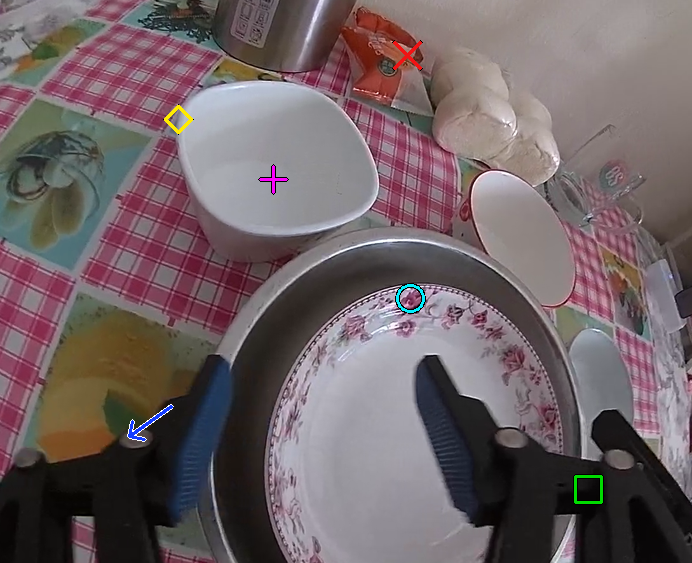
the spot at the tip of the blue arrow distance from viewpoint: 72 millimetres
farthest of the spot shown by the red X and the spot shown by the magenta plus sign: the spot shown by the red X
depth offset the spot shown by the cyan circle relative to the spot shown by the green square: 136 millimetres
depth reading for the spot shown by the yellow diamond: 182 millimetres
